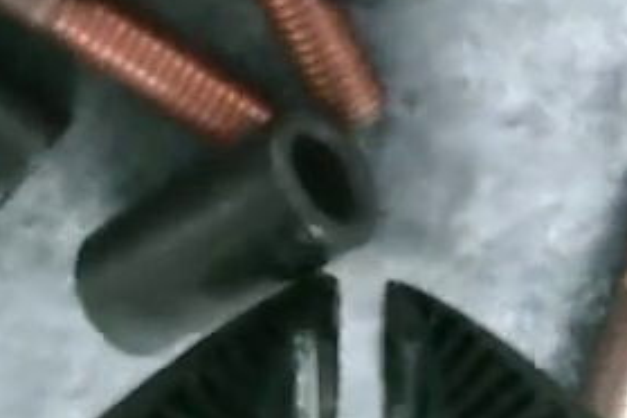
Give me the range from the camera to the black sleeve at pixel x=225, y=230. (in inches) The camera is 4.4 in from the black sleeve at pixel x=225, y=230.
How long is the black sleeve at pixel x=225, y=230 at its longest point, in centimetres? Best guess, 3.7 cm.
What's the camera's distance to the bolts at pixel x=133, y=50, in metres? The depth is 0.117 m.
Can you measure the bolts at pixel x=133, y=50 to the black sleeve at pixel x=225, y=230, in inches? I'd say 0.9 in.
